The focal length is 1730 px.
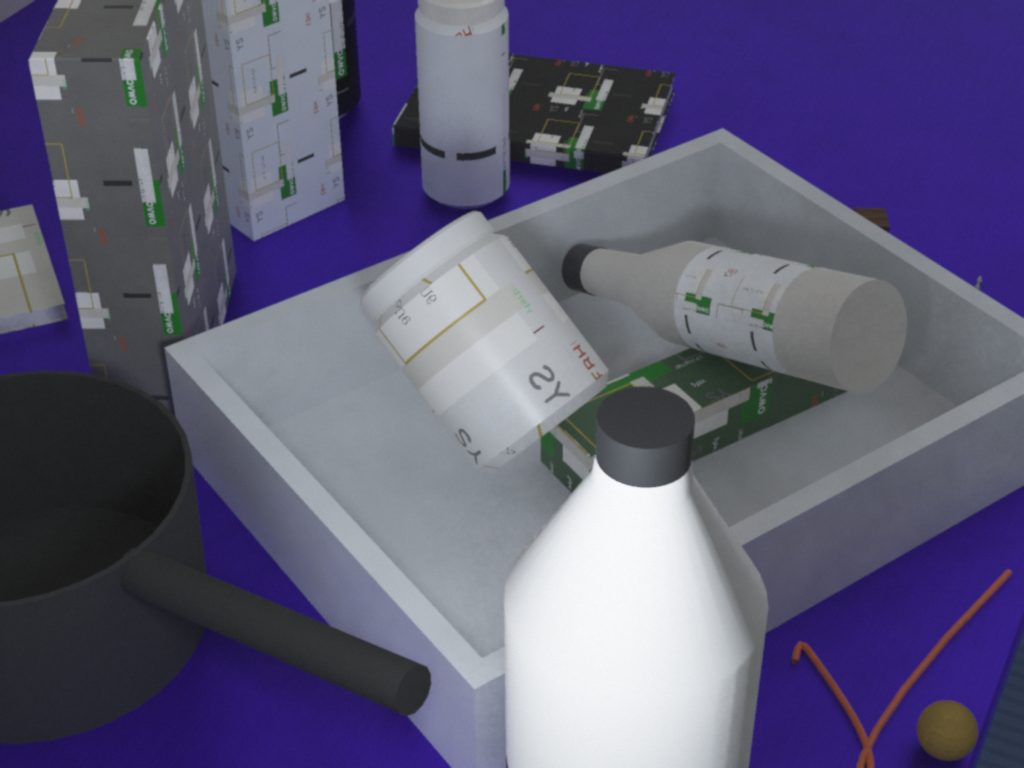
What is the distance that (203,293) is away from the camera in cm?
102.4

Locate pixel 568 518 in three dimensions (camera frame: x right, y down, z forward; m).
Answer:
(0.018, 0.043, 0.553)

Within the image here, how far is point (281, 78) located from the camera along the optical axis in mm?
1108

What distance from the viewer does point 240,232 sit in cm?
116.8

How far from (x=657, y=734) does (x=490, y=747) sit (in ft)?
0.795

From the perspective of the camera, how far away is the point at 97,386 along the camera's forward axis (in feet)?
2.940

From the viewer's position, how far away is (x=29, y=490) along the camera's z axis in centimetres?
93.9

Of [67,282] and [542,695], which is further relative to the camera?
[67,282]

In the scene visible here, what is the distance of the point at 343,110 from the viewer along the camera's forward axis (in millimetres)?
1276

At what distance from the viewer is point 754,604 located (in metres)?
0.565

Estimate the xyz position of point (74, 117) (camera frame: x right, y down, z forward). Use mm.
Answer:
(-222, -135, 881)

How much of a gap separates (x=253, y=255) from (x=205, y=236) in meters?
0.119

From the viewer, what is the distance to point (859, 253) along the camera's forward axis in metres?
1.038

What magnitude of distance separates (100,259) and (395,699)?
356mm

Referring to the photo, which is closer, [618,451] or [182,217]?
[618,451]

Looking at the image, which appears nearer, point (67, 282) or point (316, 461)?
point (316, 461)

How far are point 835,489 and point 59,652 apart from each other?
37.8 cm

